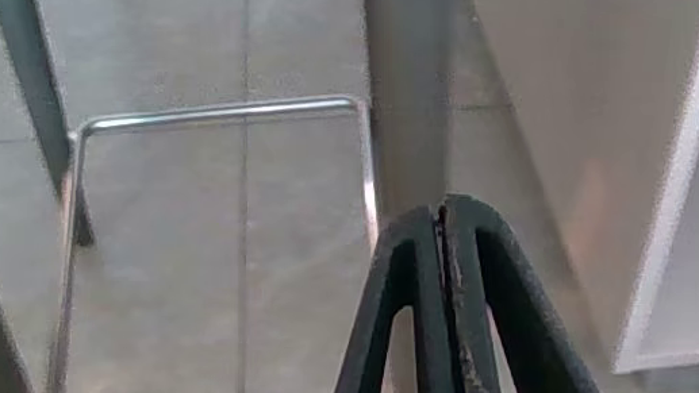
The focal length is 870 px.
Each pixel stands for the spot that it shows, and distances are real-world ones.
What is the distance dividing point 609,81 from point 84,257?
0.656m

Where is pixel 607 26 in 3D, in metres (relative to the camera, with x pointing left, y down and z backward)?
(-0.219, -0.143, -0.740)

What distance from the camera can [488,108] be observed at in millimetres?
1275

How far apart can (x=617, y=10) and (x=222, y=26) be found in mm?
891

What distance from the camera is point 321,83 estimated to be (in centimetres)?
134.8

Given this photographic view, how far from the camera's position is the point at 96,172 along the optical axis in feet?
3.929

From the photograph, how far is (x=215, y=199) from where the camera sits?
44.96 inches

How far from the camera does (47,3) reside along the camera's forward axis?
156.9 cm

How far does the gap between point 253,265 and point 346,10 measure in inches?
24.63

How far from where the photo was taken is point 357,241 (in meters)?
1.074

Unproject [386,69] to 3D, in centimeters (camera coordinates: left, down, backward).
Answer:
(-2.3, -7.5, -52.4)

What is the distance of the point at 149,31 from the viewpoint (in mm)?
1484

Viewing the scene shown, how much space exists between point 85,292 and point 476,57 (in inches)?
27.68

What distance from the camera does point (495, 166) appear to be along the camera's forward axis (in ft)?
3.832

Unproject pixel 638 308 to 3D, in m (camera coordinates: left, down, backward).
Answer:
(-0.243, 0.094, -0.718)

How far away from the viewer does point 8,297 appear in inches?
40.31
